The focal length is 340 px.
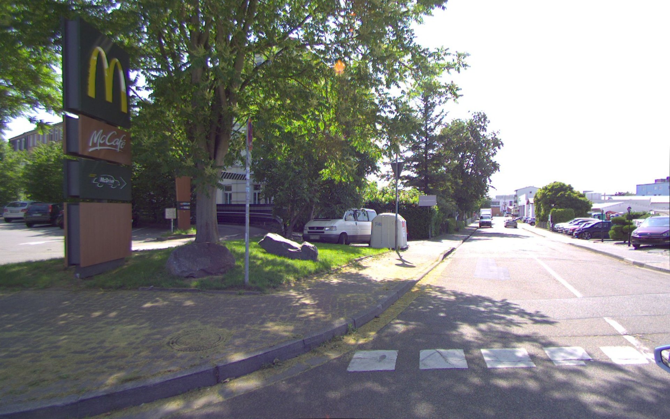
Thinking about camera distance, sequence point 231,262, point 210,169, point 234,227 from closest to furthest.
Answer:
point 231,262 < point 210,169 < point 234,227

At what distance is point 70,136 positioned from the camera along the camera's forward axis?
19.8 ft

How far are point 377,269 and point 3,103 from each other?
18.4 m

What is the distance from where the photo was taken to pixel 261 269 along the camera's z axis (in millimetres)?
7257

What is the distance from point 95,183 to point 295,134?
15.0 feet

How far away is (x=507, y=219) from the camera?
5544 centimetres

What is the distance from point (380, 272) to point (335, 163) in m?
2.89

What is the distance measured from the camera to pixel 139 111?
7511 mm

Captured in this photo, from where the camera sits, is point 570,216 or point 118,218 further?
point 570,216

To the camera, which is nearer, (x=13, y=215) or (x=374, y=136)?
(x=374, y=136)

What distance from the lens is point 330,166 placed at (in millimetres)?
10597

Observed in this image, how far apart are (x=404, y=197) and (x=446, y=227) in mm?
11374

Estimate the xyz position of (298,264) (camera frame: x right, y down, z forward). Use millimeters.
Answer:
(-909, 1188, 8079)

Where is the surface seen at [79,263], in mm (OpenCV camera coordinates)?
(-4502, 867, 6003)

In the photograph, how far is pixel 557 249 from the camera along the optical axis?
16100 millimetres

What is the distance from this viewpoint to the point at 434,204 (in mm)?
24877

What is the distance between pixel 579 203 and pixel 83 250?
174ft

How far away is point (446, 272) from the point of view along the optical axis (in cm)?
930

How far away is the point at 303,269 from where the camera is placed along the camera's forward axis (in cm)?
769

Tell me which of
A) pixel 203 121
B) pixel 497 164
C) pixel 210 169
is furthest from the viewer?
pixel 497 164

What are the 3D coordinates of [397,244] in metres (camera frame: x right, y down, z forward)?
(2.55, 1.31, 14.63)

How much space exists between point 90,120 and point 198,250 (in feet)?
9.63

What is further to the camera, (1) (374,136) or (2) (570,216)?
(2) (570,216)
